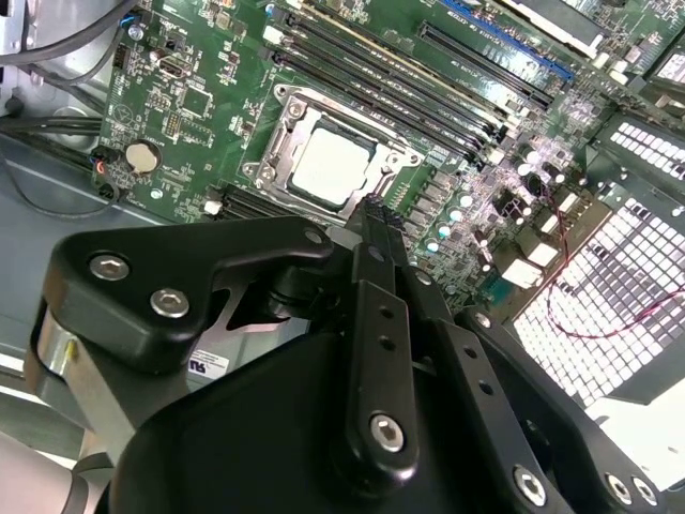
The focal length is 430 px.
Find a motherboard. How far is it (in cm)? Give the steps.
Position in the image: (455, 109)
Opposite edges: (99, 154), (584, 154)
Span in the image = 584 - 99 = 485 px
Real span ≈ 31.3 cm
Distance = focal length × real span / span in the image = 430 × 31.3 / 485 = 27.8 cm
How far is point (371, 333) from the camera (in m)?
0.082
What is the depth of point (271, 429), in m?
0.064
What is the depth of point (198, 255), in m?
0.087
